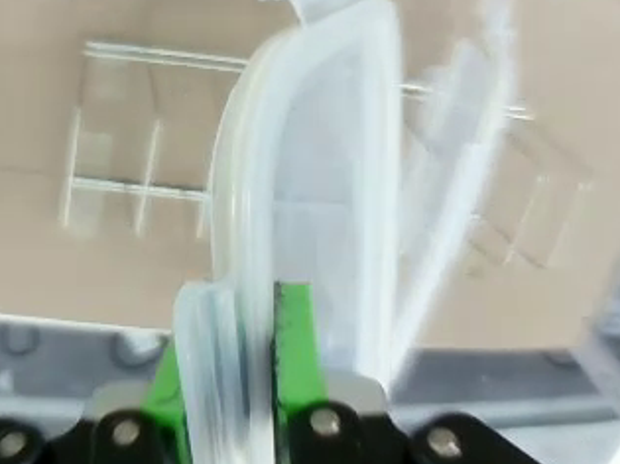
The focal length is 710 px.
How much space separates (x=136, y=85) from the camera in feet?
1.359

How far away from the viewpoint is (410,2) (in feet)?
1.424

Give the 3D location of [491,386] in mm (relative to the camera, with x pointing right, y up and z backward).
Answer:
(549, -467, -2091)

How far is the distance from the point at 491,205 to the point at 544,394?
6.032ft

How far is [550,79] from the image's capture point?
48.8 centimetres

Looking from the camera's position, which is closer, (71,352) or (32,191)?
(32,191)

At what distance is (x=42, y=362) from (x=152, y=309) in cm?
117.1

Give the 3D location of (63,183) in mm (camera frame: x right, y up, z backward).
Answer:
(-154, 29, -433)

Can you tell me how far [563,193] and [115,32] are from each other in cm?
35.7

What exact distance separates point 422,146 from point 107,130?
20.7cm

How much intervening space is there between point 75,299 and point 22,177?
3.88 inches

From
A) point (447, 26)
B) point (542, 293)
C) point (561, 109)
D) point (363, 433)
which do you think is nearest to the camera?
point (363, 433)

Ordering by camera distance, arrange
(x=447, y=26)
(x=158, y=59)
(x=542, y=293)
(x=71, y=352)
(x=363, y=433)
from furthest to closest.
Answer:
(x=71, y=352) > (x=542, y=293) > (x=447, y=26) > (x=158, y=59) > (x=363, y=433)

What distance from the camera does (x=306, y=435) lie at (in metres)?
0.105

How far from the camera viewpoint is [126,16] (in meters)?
0.393

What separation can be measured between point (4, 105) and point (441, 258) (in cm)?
26.8

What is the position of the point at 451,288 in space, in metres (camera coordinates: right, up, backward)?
(0.112, -0.045, -0.557)

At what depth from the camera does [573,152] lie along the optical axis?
1.726 ft

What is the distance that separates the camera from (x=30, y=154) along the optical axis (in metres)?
0.417

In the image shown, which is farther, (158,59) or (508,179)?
(508,179)

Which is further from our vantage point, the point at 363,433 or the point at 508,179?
the point at 508,179

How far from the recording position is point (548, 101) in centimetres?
49.7

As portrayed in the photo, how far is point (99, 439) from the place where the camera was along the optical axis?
0.333 feet
